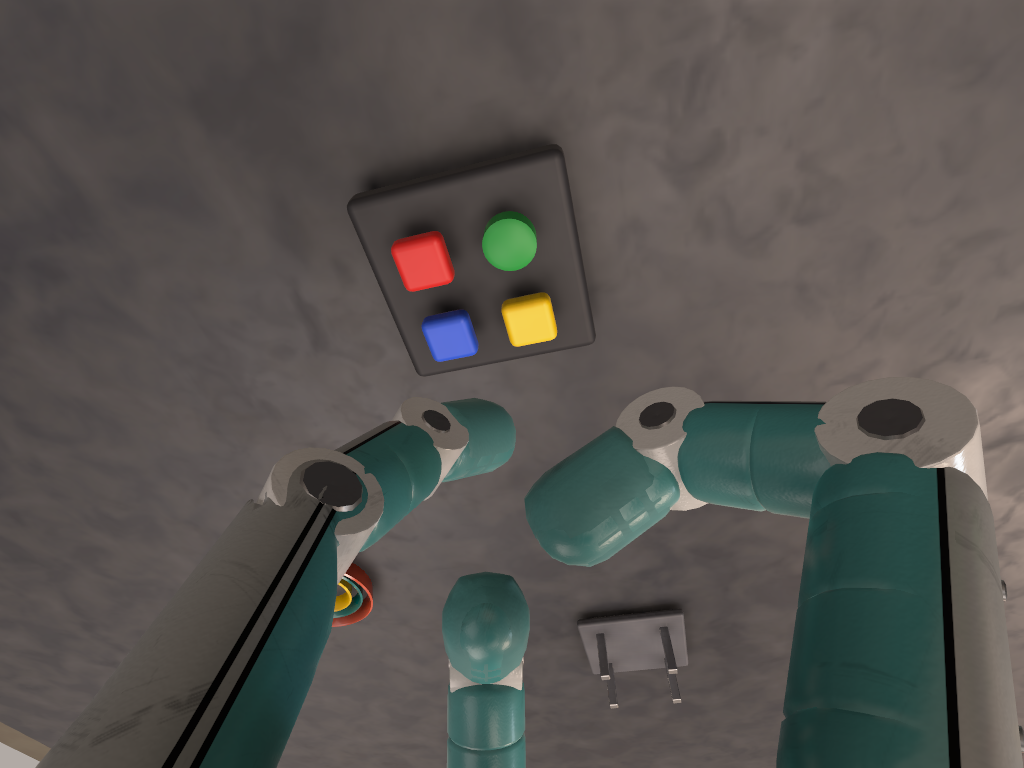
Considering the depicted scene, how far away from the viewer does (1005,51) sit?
236mm

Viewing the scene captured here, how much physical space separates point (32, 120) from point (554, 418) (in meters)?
0.324

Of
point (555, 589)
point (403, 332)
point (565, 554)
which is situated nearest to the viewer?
point (565, 554)

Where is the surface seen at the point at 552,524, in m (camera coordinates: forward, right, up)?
(0.089, 0.007, -0.024)

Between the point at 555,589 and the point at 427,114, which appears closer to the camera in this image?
the point at 427,114

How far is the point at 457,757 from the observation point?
0.116 metres

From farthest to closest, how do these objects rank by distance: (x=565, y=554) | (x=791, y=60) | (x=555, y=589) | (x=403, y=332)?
(x=555, y=589), (x=403, y=332), (x=791, y=60), (x=565, y=554)

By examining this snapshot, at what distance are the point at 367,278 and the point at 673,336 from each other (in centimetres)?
18.7

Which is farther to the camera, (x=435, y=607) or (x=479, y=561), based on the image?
(x=435, y=607)

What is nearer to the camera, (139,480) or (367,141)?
(367,141)

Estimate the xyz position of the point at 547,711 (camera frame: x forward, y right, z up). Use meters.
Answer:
(0.647, 0.043, -0.399)

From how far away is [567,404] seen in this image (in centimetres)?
36.0

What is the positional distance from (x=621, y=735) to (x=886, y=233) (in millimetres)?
670

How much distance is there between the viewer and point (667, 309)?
0.316 meters

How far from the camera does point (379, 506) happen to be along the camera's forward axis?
0.083 meters

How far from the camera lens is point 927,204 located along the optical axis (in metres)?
0.276

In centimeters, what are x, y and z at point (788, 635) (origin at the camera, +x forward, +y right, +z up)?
(53.2, 27.6, -25.1)

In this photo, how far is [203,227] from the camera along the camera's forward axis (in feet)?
0.956

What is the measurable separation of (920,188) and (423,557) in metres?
0.428

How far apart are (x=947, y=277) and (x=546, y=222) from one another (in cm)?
23.3

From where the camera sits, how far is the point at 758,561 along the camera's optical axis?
460mm

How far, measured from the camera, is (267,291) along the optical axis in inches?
12.36

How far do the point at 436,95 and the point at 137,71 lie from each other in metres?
0.139
